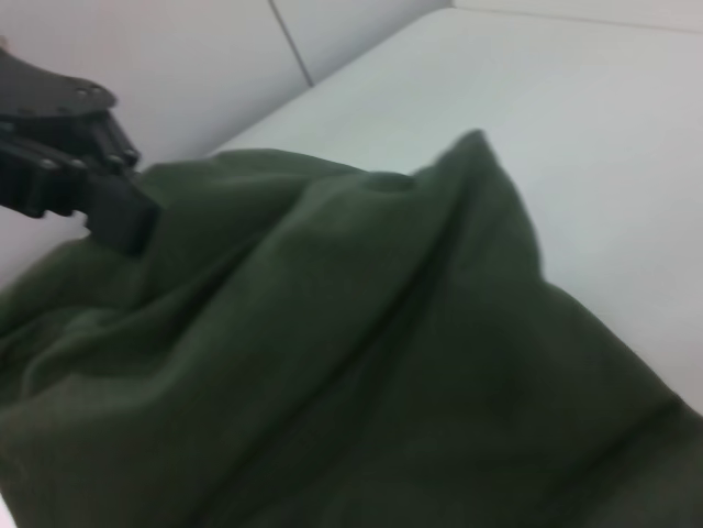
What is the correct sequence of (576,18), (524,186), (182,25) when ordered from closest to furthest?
(524,186) → (576,18) → (182,25)

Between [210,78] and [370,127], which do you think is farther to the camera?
[210,78]

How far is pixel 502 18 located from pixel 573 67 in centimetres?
15.4

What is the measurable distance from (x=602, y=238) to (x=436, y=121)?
0.21m

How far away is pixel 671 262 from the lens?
295mm

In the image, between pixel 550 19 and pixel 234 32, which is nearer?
pixel 550 19

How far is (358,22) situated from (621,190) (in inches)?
17.64

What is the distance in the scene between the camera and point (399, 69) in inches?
24.07

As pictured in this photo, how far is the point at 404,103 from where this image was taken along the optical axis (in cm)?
55.0

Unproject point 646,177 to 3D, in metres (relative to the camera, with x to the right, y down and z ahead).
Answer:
(0.149, -0.047, 0.347)

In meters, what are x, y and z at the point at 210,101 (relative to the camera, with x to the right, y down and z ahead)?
(-0.150, -0.170, 0.683)

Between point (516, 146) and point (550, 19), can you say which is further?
point (550, 19)

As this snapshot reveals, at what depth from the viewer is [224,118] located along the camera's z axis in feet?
2.28

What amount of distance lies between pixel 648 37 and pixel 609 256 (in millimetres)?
226

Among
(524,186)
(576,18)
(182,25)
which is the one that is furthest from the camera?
(182,25)

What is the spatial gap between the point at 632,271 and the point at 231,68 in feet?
1.63

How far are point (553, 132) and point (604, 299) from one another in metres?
0.16

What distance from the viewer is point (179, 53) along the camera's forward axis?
0.65 m

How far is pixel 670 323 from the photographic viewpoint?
0.888 feet

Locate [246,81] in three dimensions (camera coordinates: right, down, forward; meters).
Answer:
(-0.114, -0.192, 0.690)

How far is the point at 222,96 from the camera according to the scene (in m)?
0.69

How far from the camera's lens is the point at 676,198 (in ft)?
1.07

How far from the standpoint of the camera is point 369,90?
605mm
